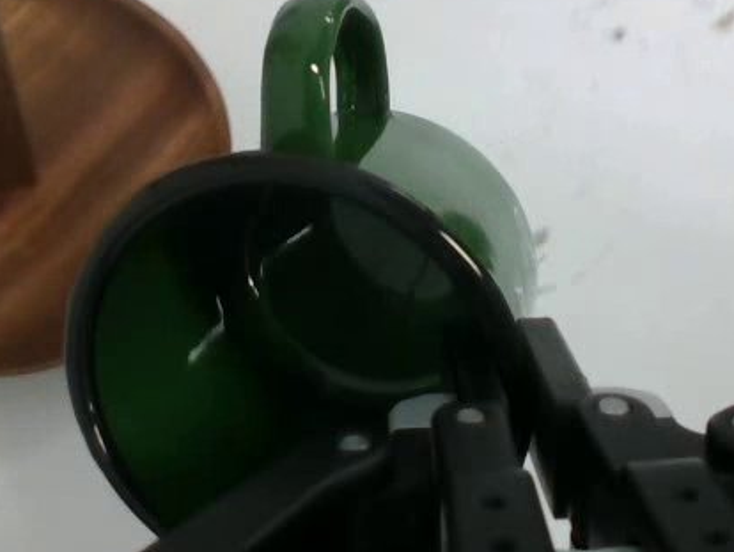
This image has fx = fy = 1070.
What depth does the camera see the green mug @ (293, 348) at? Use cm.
~23.9 centimetres.
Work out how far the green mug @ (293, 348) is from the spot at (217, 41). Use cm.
~17.9 centimetres.
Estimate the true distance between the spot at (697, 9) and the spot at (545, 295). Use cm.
~14.8 centimetres.
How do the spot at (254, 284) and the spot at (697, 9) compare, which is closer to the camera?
The spot at (254, 284).
